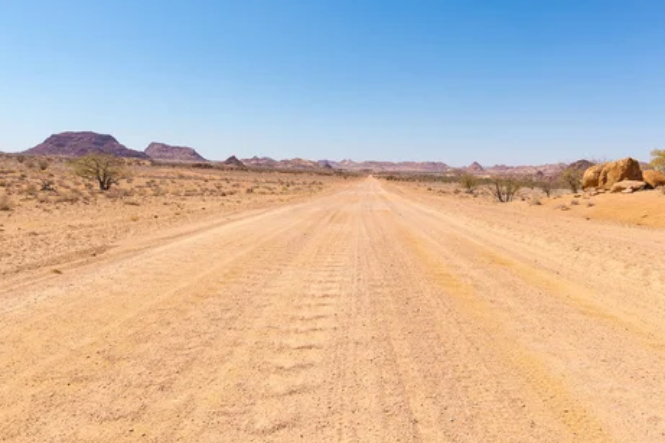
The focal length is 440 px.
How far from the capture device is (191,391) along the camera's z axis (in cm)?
415

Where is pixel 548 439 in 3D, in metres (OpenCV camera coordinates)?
(1.64, 1.65, 3.30)

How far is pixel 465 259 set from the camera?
33.3 ft

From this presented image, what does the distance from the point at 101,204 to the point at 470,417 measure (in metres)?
27.6

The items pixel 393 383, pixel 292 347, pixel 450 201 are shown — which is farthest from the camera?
pixel 450 201

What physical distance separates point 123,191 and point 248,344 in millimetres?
34869

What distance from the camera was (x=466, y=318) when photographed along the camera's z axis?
606 cm

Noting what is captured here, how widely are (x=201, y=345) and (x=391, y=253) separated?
6369 millimetres

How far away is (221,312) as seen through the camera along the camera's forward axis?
6.37 m

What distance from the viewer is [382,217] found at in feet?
64.6

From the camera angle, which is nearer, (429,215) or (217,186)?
(429,215)

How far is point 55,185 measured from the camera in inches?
1463

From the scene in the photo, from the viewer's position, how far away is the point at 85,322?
603cm

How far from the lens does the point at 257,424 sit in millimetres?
3607

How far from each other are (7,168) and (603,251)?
65.5m

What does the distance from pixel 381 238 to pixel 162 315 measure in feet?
25.8

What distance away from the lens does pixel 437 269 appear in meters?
9.07

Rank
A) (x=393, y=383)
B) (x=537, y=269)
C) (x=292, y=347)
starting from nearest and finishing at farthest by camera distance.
1. (x=393, y=383)
2. (x=292, y=347)
3. (x=537, y=269)

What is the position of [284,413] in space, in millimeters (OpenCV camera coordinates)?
(-384, 1588, 3766)

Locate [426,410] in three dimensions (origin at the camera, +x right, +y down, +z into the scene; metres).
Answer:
(0.80, 1.59, 3.73)

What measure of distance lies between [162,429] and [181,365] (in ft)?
3.70

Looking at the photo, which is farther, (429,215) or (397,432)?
(429,215)
